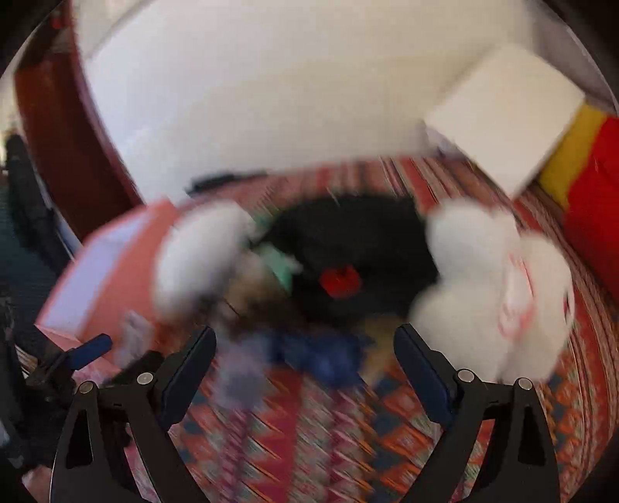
The distance between the lens and the spot at <343, 165> is 59.5 centimetres.
Of the spot at <163, 80> and the spot at <248, 386>, the more distant from the viewpoint is the spot at <163, 80>.
The range from the camera to the spot at <260, 285> is 24.7 centimetres.
The spot at <332, 214> and the spot at <486, 145> sit about 49.0 centimetres from each other.
Checking the spot at <294, 180> against the spot at <332, 214>, the one with less depth is the spot at <332, 214>.
The depth of the spot at <486, 145> is 38.3 centimetres.
